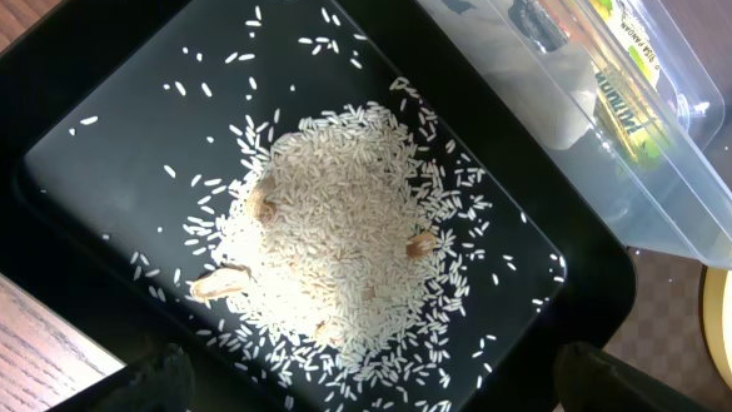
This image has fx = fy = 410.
<question>Please tell me if, in the camera image, the end effector must shift up or down to be aimed at the snack wrapper at pixel (625, 82).</question>
<answer>Up</answer>
<question>Work out where to send the fingers, relative to themselves, to reach the black tray at pixel (91, 133). Use centimeters.</question>
<answer>12.4 centimetres to the left / 2.8 centimetres up / 10.7 centimetres forward</answer>
<question>The gripper must shift which way to line up with the snack wrapper at pixel (625, 82), left or right?</question>
<answer>Right</answer>
<question>Advance the TCP 3 centimetres along its approach direction: would it remain short of the snack wrapper at pixel (625, 82)?</question>
<answer>Yes</answer>
